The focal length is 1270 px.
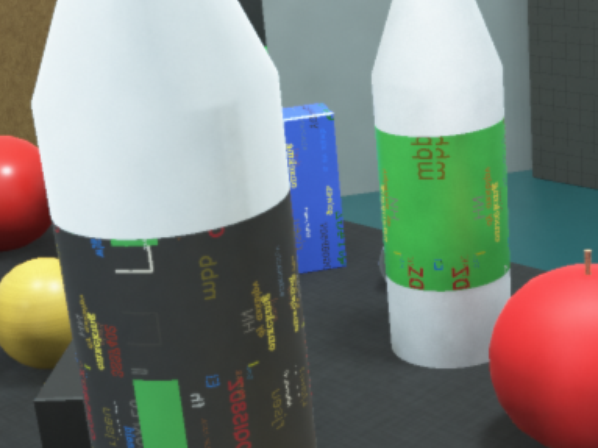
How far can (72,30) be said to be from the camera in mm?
367

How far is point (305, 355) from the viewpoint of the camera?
417mm

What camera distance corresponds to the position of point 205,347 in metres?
0.38

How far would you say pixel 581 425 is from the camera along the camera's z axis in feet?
1.60

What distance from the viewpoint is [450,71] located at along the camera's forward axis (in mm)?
563

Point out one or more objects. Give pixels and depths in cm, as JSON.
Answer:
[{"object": "bottle", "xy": [439, 135], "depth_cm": 57.1}, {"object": "ball", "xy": [32, 314], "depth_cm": 61.9}]

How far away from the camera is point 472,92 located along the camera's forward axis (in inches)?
22.34

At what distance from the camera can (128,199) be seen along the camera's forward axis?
36.6 centimetres
